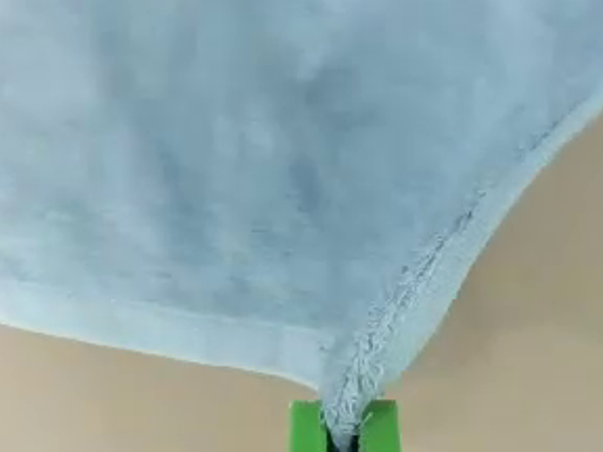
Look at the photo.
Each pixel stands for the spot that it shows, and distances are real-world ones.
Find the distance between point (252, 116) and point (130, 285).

0.072 metres

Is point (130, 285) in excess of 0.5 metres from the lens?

no

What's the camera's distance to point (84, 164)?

0.243 metres

